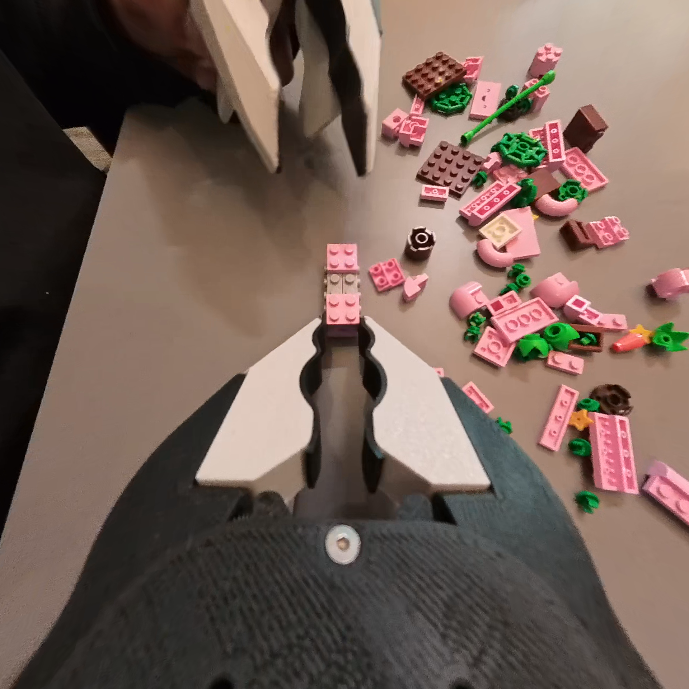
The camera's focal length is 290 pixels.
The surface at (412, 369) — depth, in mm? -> Approximately 97 millimetres.
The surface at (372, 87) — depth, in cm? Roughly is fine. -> It's about 13 centimetres away.
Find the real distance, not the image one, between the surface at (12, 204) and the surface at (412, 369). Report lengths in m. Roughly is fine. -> Around 0.25 metres.
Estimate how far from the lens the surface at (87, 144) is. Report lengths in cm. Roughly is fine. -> Depth: 27 centimetres.
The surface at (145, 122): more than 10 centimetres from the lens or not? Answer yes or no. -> yes
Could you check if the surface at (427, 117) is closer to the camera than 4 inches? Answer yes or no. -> no
